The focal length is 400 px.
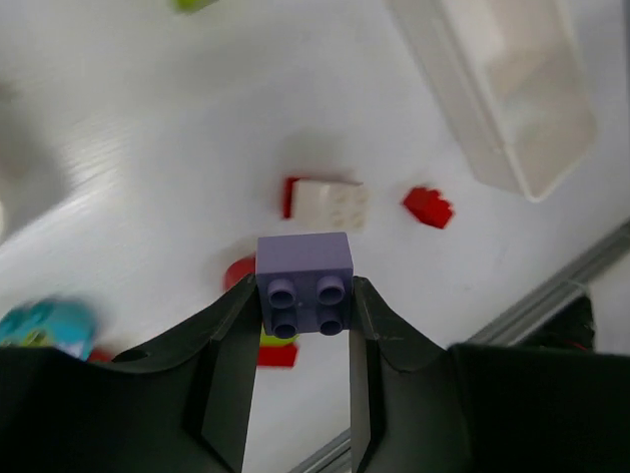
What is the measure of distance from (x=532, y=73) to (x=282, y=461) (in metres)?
0.43

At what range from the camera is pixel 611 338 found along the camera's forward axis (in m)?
0.54

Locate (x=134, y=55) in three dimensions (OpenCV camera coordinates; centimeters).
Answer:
(-11.4, -11.4, 24.7)

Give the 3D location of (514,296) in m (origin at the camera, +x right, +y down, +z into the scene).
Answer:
(0.229, 0.068, 0.448)

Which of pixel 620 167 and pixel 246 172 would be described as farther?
pixel 620 167

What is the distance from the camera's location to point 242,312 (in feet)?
0.36

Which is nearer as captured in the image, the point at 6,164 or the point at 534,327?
the point at 6,164

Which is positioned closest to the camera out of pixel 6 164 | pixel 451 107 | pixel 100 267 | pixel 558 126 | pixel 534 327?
pixel 6 164

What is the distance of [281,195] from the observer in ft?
1.01

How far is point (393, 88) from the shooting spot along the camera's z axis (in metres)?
0.33

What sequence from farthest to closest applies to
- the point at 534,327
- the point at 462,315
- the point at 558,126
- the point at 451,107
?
the point at 534,327, the point at 462,315, the point at 558,126, the point at 451,107

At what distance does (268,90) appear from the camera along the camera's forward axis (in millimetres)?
285

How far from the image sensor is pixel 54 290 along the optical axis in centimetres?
25.8

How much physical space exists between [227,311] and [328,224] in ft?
0.54

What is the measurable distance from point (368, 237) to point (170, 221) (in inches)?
6.50

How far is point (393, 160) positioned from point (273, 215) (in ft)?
0.38

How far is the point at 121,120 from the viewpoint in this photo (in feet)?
0.83

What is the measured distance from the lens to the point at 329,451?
1.277ft

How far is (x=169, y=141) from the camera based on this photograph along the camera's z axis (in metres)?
0.27

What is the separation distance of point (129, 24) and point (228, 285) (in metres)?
0.18

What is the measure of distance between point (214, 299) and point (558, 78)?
345mm

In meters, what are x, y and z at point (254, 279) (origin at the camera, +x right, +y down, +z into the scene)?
(-0.021, 0.015, 0.138)

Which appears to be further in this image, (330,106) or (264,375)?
(264,375)
